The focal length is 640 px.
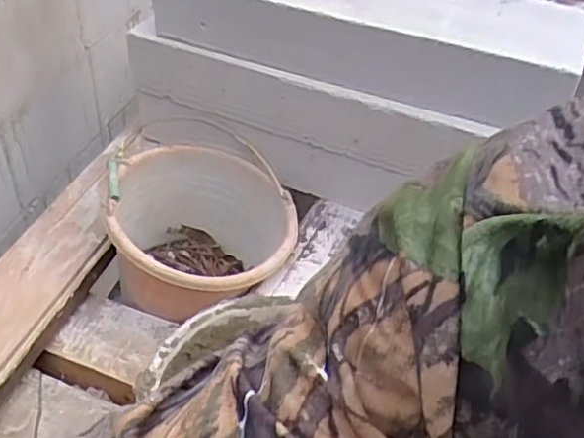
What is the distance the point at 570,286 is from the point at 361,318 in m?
0.065

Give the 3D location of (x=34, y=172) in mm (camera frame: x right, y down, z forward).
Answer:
(-513, -93, 1276)

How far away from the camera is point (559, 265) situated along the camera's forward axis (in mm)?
182

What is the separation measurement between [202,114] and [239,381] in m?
0.836

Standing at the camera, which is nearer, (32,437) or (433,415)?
(433,415)

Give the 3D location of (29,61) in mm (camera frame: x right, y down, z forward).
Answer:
(-478, -286, 1166)

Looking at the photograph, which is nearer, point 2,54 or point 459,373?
point 459,373

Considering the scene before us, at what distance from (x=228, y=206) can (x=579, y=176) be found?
881mm

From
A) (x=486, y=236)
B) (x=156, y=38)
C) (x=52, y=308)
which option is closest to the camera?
(x=486, y=236)

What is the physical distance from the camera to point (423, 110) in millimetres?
862

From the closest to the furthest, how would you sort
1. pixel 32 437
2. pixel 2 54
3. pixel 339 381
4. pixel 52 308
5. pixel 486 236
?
pixel 486 236 → pixel 339 381 → pixel 32 437 → pixel 52 308 → pixel 2 54

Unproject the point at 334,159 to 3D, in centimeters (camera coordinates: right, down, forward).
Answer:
(6.4, -9.0, 96.8)

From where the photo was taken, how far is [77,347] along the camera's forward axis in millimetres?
865

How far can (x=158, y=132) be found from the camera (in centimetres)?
110.1

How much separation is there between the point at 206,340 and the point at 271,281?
0.238m

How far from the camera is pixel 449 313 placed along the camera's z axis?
0.630 feet

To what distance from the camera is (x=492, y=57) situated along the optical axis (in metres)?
0.807

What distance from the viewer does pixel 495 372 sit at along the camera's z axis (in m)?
0.187

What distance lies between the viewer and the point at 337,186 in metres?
1.008

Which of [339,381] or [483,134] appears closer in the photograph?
[339,381]

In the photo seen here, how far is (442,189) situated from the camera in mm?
218

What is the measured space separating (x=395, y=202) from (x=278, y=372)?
0.239 feet

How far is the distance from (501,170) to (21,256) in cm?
84.7
